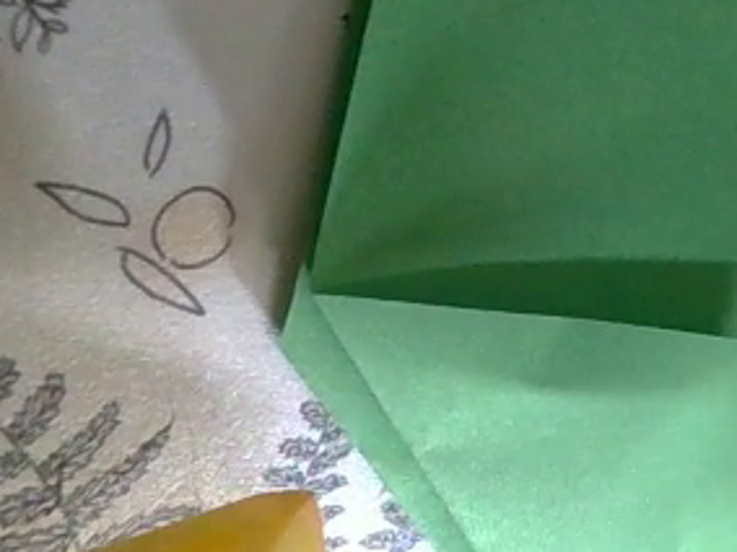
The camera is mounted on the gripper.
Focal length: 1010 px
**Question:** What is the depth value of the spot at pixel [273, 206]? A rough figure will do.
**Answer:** Maybe 9 cm.

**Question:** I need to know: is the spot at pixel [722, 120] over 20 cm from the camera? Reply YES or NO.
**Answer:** NO.

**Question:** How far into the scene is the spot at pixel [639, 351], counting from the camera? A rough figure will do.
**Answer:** 13 cm from the camera.

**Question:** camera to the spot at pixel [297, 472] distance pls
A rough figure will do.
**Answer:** I'd estimate 11 cm.

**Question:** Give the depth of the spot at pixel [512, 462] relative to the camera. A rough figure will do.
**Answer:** The spot at pixel [512, 462] sits about 12 cm away.

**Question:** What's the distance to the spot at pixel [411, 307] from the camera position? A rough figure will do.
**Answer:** Around 10 cm.

